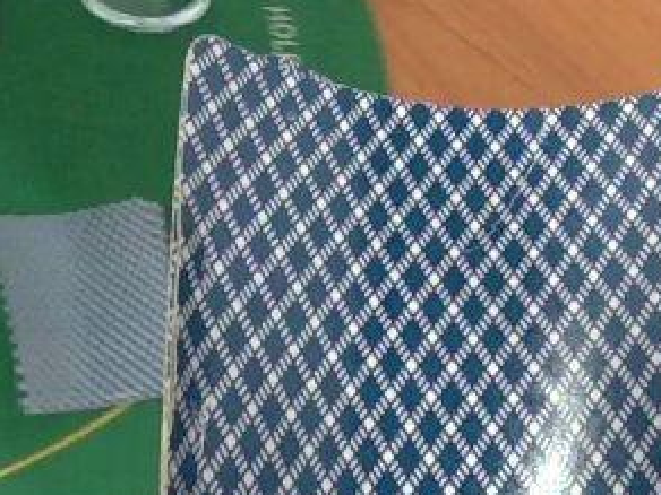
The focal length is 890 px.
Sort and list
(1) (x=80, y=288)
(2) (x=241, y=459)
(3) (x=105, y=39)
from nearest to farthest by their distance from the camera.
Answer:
(2) (x=241, y=459), (1) (x=80, y=288), (3) (x=105, y=39)

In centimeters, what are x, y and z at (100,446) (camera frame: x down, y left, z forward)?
(7.4, 8.3, 33.8)

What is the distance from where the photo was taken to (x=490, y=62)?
0.470 m

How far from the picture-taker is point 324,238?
3.29 inches

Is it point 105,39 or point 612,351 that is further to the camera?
point 105,39

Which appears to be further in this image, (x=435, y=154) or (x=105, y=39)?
(x=105, y=39)

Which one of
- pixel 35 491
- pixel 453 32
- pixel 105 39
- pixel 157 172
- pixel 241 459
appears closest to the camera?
pixel 241 459

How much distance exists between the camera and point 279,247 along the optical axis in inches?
3.27

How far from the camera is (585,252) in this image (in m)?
0.082

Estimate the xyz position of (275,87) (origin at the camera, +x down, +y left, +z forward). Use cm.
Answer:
(-1.5, 0.5, 8.9)

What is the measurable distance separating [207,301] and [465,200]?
26 millimetres

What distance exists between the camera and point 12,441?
0.334 metres

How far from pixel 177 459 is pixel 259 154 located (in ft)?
0.095

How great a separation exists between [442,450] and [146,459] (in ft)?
0.914

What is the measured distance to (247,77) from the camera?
3.50 inches

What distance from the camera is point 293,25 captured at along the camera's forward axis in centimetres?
45.7

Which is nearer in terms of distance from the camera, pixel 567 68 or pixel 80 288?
pixel 80 288

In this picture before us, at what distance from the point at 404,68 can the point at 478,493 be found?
40.0cm

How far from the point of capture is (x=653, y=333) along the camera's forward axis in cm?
7.8

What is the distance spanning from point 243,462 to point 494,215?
0.107 ft

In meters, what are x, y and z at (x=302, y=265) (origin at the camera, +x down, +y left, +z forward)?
(0.002, 0.002, 0.082)

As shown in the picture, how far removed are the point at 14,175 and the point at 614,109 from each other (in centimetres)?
34.0

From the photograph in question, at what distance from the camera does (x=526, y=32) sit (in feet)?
1.593
